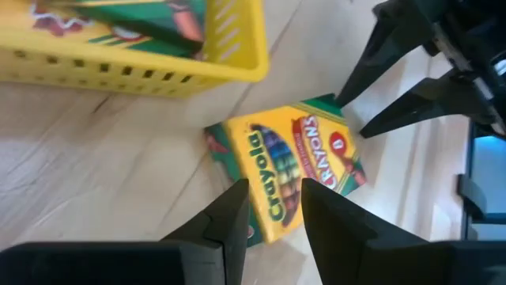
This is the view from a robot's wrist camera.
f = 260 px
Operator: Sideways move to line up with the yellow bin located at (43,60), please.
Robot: My estimate is 81 mm left.
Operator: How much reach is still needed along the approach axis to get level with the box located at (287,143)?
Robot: About 49 mm, forward only.
